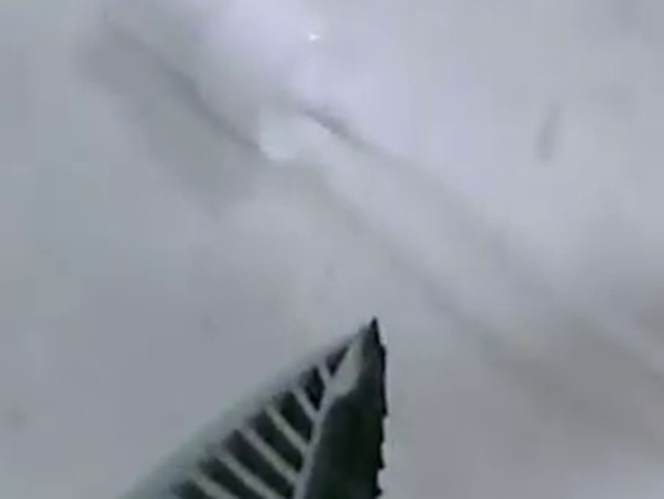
[INFO] pixel 323,177 to pixel 139,211 straight line (m): 0.032
[INFO] depth reading for pixel 75,294 (m): 0.183
[INFO] distance camera to pixel 459,290 (m): 0.168
[INFO] viewer distance to pixel 488,185 (m): 0.170
[INFO] depth at pixel 583,402 (m): 0.161
